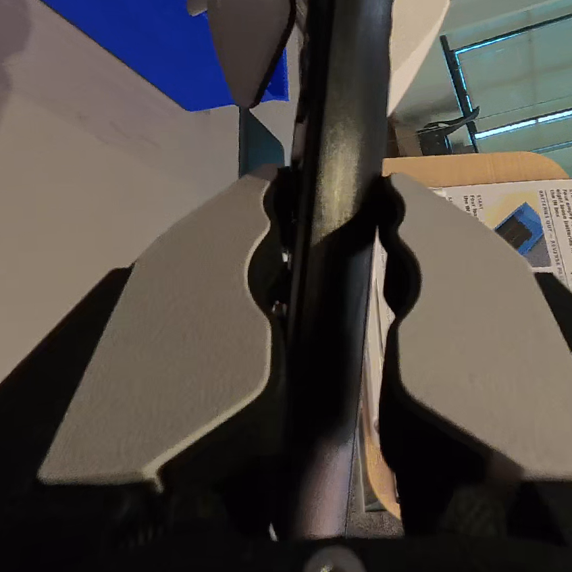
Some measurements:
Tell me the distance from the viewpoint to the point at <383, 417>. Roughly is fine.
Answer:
About 8 cm.
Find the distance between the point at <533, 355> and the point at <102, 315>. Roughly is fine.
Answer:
approx 7 cm
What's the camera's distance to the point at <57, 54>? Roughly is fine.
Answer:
39 cm from the camera.
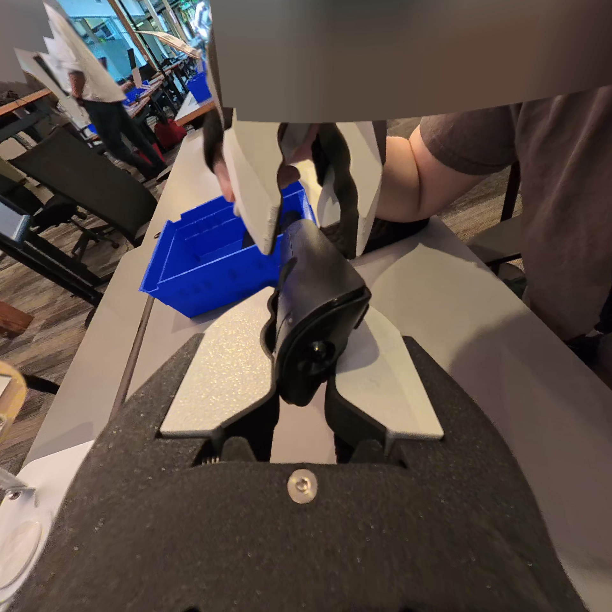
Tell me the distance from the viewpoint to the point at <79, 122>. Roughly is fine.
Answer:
About 331 cm.
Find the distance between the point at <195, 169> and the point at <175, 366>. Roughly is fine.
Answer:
approx 129 cm
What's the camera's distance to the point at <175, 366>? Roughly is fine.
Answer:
8 cm from the camera.
